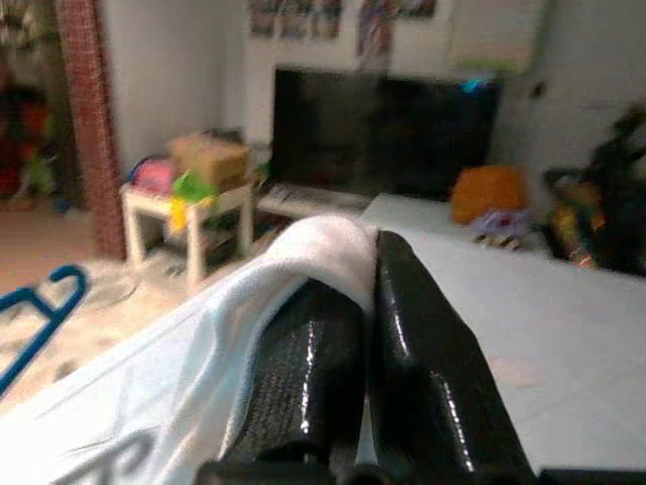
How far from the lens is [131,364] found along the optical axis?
1.320 ft

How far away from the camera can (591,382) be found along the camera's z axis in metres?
0.45

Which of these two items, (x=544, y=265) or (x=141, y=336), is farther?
(x=544, y=265)

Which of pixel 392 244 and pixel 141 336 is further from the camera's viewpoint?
pixel 141 336

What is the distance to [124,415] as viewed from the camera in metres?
0.34

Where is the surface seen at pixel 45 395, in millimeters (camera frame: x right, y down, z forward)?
(-240, 138, 356)

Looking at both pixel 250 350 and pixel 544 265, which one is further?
pixel 544 265

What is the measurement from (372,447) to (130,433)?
32.8 centimetres

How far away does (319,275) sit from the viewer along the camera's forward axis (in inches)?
2.68

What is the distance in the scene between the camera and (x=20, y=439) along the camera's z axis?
1.032 ft

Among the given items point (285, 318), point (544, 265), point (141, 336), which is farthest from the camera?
point (544, 265)

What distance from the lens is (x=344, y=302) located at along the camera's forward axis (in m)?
0.07

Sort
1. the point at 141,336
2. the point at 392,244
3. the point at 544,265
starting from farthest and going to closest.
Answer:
1. the point at 544,265
2. the point at 141,336
3. the point at 392,244

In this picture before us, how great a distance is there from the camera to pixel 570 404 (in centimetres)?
41.4

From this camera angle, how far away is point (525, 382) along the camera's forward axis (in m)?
0.44

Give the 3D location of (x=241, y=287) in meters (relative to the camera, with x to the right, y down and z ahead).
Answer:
(-0.014, 0.009, 0.072)

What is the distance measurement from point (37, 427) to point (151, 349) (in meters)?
0.12

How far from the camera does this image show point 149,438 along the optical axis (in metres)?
0.33

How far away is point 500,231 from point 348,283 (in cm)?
140.4

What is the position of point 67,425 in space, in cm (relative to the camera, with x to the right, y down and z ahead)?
(-20.5, 15.1, 32.9)

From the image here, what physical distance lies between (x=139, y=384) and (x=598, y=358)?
20.19 inches

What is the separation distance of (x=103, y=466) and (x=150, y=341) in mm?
151
